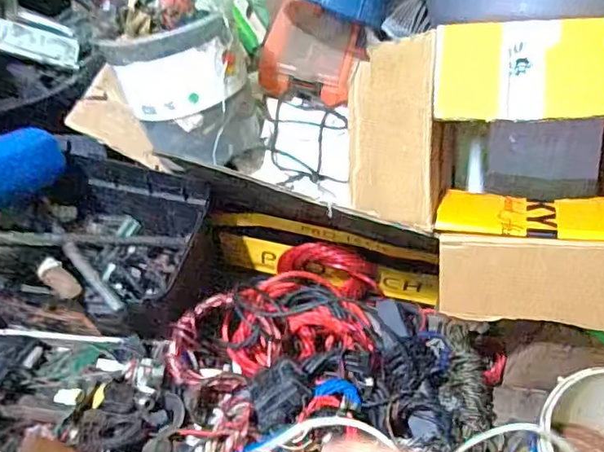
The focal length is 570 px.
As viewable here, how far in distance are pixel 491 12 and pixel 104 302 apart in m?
0.550

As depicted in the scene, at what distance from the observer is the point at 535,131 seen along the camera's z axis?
713mm

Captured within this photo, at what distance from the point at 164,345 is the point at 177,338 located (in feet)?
0.065

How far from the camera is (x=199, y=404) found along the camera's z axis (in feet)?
2.453

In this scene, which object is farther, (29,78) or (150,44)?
(29,78)

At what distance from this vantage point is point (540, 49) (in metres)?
0.505

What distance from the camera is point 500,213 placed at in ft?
1.947

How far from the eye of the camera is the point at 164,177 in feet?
2.735

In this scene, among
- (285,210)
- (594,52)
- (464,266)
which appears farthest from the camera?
(285,210)

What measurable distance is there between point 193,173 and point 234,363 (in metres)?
0.271

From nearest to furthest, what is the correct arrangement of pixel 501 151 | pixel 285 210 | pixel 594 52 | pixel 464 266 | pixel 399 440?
1. pixel 594 52
2. pixel 464 266
3. pixel 399 440
4. pixel 501 151
5. pixel 285 210

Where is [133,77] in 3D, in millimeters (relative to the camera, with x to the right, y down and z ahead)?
(-191, -166, 703)

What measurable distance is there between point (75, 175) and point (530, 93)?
652 mm

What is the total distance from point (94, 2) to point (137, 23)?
0.300m

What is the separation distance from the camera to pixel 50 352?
0.814 m

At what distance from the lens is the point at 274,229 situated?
0.841 meters

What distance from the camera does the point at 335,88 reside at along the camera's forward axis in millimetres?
865

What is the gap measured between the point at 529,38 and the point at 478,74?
57mm

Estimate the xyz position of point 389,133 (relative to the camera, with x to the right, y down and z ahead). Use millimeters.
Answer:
(99, -99, 634)

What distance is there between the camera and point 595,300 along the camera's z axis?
0.535 meters

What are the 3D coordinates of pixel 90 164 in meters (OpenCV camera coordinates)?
(-0.299, -0.083, 0.863)

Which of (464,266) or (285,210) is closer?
(464,266)

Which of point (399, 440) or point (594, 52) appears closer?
point (594, 52)
